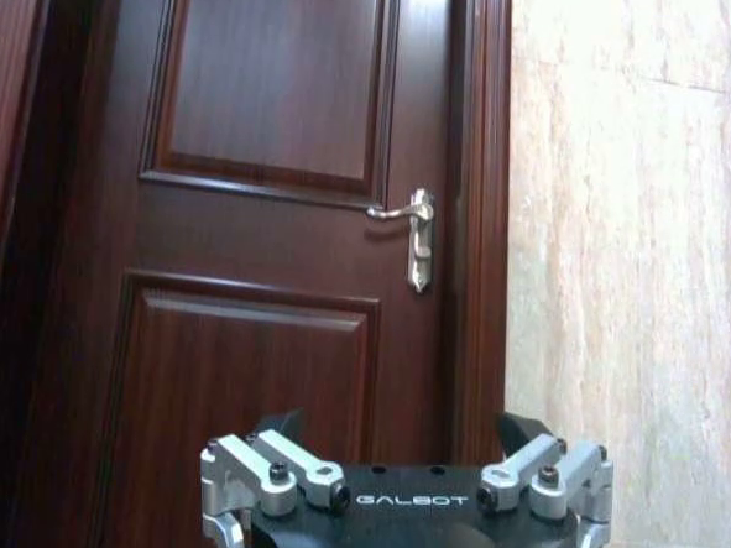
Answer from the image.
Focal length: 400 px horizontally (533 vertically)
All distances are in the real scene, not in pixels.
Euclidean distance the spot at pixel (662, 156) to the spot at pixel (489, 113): 340 mm.
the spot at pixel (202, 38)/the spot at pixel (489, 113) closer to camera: The spot at pixel (489, 113).
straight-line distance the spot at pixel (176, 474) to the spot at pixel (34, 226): 391 mm.
